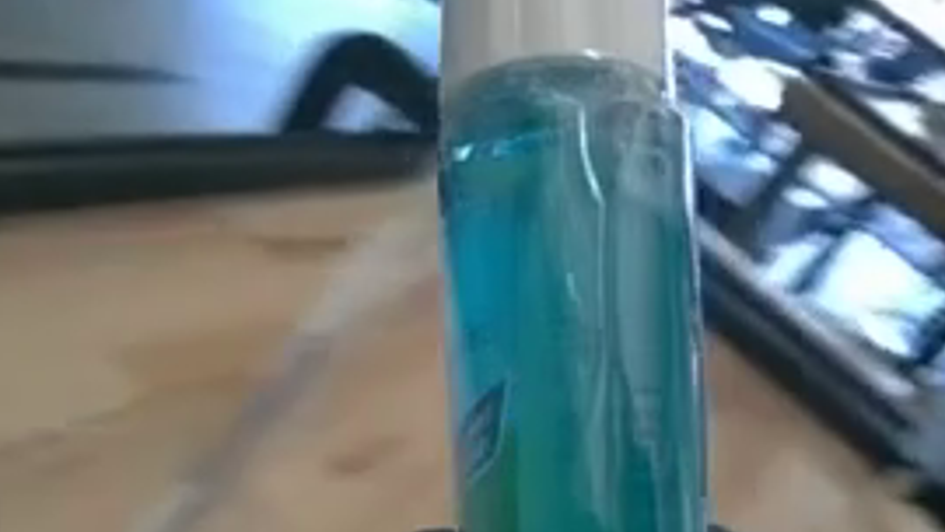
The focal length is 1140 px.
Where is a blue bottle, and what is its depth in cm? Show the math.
Location: (565, 414)
Edges: (448, 402), (703, 396)
Span in the image = sqrt((703 - 448)**2 + (402 - 396)**2) = 255 px
True span ~ 2.2 cm
Distance = focal length * true span / span in the image = 1140 * 2.2 / 255 = 9.8 cm
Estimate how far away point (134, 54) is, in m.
2.785
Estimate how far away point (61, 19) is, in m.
2.718
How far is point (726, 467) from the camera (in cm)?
55.9
